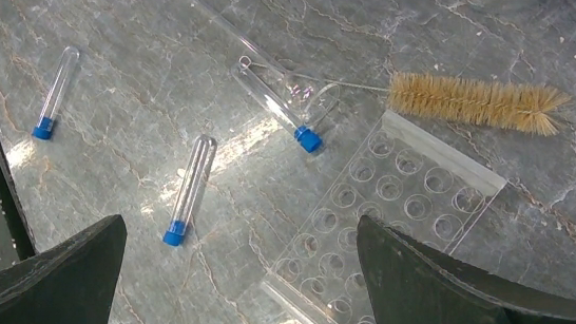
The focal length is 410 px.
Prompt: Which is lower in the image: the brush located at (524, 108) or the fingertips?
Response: the fingertips

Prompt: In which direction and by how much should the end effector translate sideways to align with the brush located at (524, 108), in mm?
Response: 159 to the right

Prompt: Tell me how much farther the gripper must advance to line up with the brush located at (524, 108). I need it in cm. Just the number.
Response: 9.4

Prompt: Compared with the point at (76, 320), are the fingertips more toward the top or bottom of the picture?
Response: top

